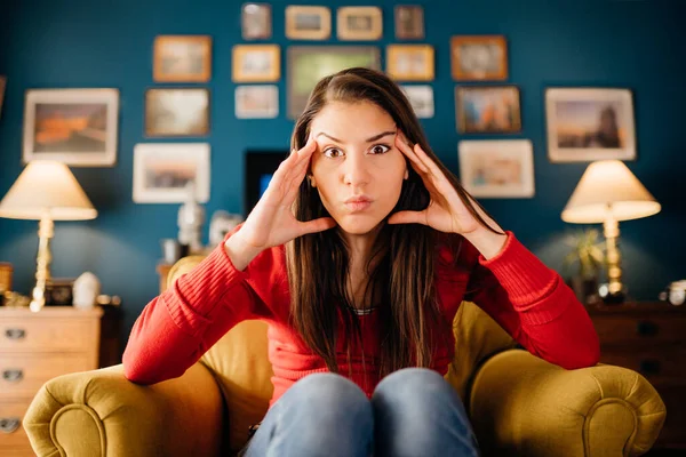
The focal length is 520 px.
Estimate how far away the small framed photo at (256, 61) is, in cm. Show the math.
Opposite edges: (231, 63), (280, 63)
True size ≈ 29.0 cm
Apparent size = 280 - 231 = 49 px
Distance from the camera = focal length * true size / apparent size = 520 * 29.0 / 49 = 307.8 cm
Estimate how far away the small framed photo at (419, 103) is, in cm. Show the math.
Opposite edges: (400, 88), (432, 88)
True size ≈ 19.3 cm
Apparent size = 432 - 400 = 32 px
Distance from the camera = focal length * true size / apparent size = 520 * 19.3 / 32 = 313.6 cm
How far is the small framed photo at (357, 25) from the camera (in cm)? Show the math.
Opposite edges: (336, 23), (382, 23)
True size ≈ 27.8 cm
Apparent size = 382 - 336 = 46 px
Distance from the camera = focal length * true size / apparent size = 520 * 27.8 / 46 = 314.3 cm
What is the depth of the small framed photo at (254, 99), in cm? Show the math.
Opposite edges: (234, 102), (279, 102)
True size ≈ 26.5 cm
Apparent size = 279 - 234 = 45 px
Distance from the camera = focal length * true size / apparent size = 520 * 26.5 / 45 = 306.2 cm
